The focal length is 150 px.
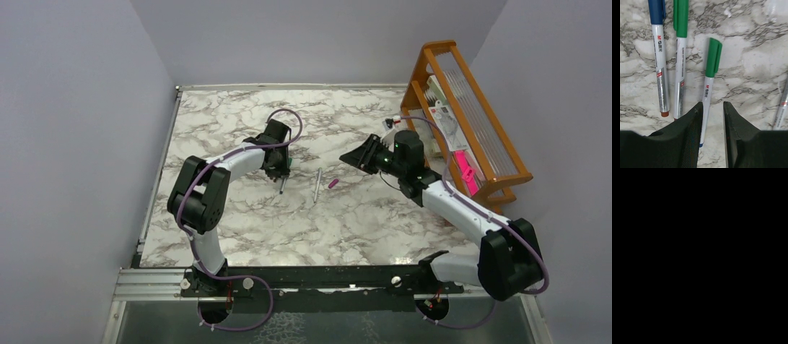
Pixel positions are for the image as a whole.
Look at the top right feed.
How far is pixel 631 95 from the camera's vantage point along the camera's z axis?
17.7 cm

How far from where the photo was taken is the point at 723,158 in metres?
0.231

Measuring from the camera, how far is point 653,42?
0.498 ft

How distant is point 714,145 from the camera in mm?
219

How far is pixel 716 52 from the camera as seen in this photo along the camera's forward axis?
16.3cm

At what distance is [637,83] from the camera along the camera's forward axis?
6.80 inches

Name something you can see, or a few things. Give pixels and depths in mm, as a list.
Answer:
- uncapped silver pen (784, 97): 200 mm
- blue cap (656, 13): 142 mm

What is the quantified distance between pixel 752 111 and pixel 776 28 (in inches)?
4.40

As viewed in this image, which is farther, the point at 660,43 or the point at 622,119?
the point at 622,119

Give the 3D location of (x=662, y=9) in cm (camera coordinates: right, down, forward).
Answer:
(-3.8, -6.9, 14.6)

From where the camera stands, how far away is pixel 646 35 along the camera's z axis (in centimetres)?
15.7

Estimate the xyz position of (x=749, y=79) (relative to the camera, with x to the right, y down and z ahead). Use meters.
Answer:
(0.058, -0.005, 0.189)

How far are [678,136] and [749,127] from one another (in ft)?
0.124

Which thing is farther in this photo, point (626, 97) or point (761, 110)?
point (761, 110)

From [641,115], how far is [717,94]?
9.4 cm

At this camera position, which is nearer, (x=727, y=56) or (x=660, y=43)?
(x=660, y=43)

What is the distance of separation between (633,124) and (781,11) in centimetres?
21.8

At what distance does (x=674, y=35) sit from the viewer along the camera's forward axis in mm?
160
